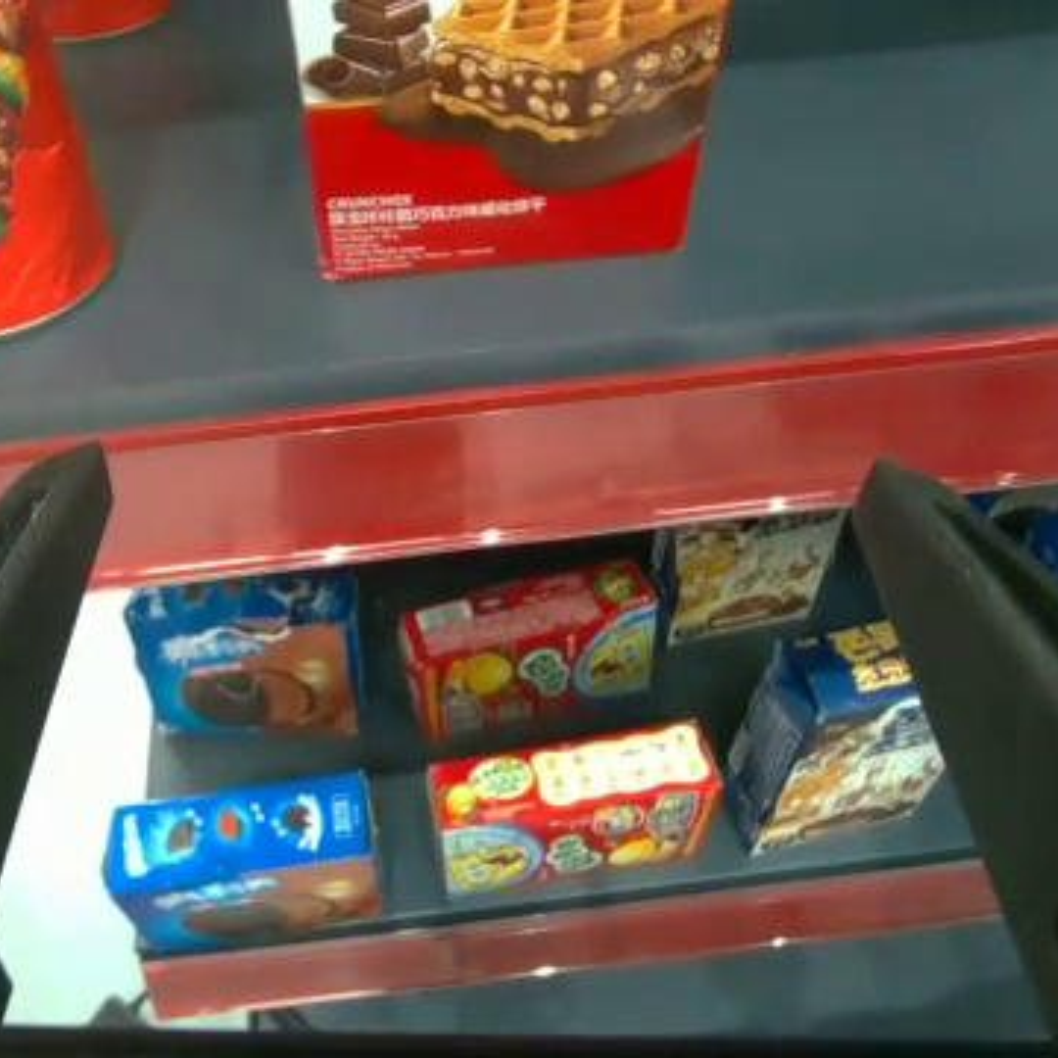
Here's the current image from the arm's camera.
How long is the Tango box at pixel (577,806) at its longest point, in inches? Around 5.7 inches
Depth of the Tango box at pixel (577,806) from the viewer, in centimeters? Around 49.2 centimeters
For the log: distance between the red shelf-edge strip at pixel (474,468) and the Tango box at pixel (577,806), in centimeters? Around 30.6 centimeters
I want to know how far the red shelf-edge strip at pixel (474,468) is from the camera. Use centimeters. Around 23.7 centimeters
